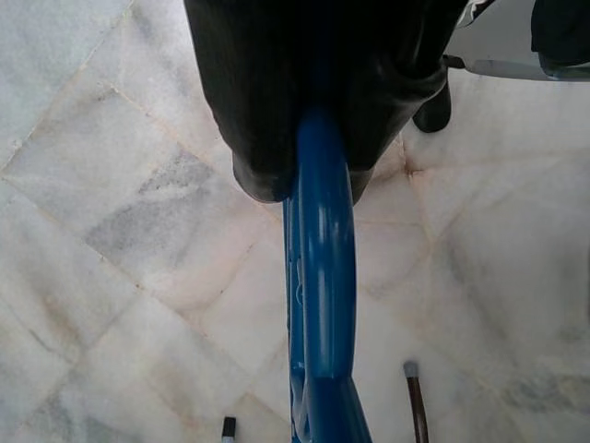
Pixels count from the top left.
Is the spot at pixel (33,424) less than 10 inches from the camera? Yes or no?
no
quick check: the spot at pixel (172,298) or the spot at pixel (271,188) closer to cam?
the spot at pixel (271,188)
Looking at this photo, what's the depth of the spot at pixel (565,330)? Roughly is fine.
about 26 inches
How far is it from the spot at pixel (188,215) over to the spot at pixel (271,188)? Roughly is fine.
about 23 inches
